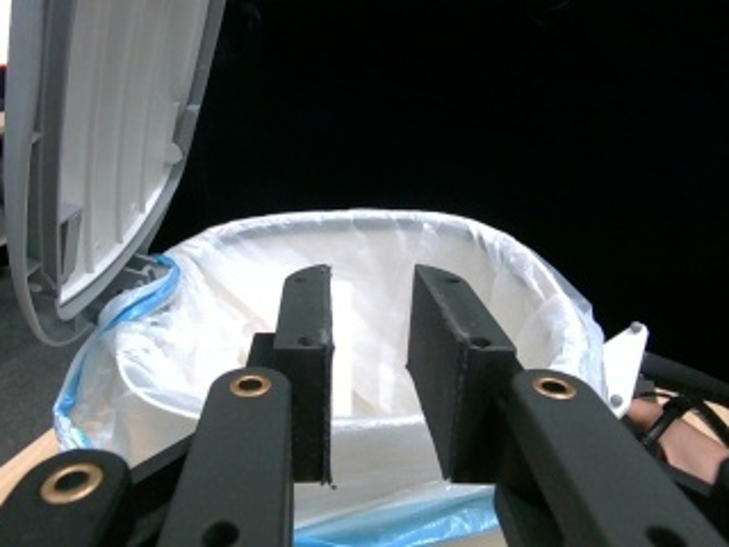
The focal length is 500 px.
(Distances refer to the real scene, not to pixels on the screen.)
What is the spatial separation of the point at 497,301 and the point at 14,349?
186.3cm

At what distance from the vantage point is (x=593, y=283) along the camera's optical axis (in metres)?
1.31

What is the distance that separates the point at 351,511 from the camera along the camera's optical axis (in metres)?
0.18

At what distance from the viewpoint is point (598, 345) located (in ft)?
0.70

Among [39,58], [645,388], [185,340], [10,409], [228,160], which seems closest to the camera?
[39,58]

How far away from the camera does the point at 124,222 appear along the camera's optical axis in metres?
0.23

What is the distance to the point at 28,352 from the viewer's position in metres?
1.61

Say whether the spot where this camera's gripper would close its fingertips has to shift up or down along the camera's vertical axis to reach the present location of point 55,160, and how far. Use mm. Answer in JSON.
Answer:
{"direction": "up", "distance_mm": 39}

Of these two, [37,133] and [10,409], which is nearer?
[37,133]

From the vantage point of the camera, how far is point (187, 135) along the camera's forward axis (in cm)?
28.1

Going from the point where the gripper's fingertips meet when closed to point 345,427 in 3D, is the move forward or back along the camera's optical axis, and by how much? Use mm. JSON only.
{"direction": "forward", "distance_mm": 56}

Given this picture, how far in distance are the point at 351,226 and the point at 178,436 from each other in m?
0.19

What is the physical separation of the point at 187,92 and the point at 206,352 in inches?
5.78

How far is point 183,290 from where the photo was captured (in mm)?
252

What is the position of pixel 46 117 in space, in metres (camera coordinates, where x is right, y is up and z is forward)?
(-0.082, 0.041, 0.122)

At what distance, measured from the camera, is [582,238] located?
4.179 ft

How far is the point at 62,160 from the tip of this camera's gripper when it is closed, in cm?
9.6

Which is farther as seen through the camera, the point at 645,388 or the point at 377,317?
the point at 645,388

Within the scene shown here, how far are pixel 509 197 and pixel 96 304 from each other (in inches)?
48.31

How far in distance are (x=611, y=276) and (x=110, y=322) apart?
4.248 ft

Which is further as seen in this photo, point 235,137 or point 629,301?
point 235,137

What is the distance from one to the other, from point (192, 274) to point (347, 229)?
4.24 inches

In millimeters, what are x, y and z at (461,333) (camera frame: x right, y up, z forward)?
(15, -10, 80)

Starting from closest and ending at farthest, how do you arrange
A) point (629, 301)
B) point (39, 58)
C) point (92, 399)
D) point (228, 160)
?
1. point (39, 58)
2. point (92, 399)
3. point (629, 301)
4. point (228, 160)

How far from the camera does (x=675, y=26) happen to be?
1013 mm

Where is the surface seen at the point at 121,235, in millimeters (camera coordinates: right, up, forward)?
(-117, 18, 229)

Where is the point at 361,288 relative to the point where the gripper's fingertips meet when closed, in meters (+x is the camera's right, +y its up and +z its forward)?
(-0.004, -0.002, 0.222)
